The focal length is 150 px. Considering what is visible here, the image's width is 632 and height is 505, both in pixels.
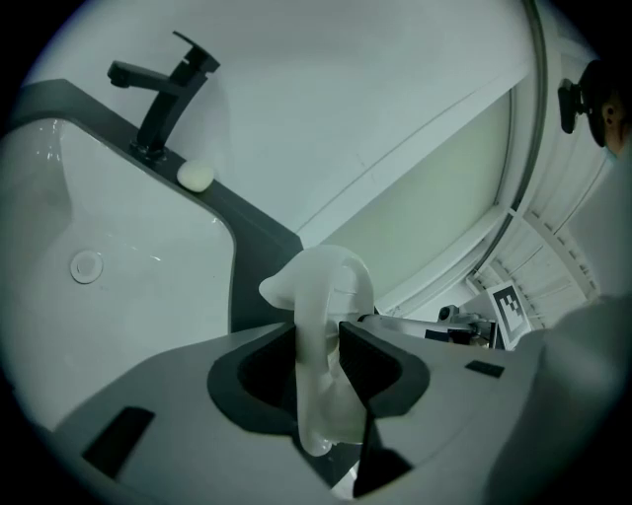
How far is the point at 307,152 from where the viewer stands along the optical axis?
0.276m

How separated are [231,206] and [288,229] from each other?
0.171m

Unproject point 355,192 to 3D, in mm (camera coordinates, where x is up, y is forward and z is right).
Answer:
(158, 379, 106)

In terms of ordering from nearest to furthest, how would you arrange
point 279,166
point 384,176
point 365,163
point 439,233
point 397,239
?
point 279,166 < point 365,163 < point 384,176 < point 397,239 < point 439,233

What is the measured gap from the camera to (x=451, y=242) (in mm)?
1316

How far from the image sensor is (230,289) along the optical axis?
157 mm

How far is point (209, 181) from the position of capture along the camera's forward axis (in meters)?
0.213

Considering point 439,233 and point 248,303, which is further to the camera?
point 439,233

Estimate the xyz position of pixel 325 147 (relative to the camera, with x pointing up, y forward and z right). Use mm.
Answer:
(220, 278, 19)

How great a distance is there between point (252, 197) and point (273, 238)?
0.107 meters

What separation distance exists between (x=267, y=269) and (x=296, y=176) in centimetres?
21.3

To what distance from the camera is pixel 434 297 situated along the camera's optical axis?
2621mm

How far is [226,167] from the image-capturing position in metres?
0.246

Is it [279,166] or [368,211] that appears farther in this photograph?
[368,211]

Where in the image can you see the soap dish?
[324, 326]

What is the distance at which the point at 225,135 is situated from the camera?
205 millimetres

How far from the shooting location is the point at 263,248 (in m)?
0.258

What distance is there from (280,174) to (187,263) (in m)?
0.250
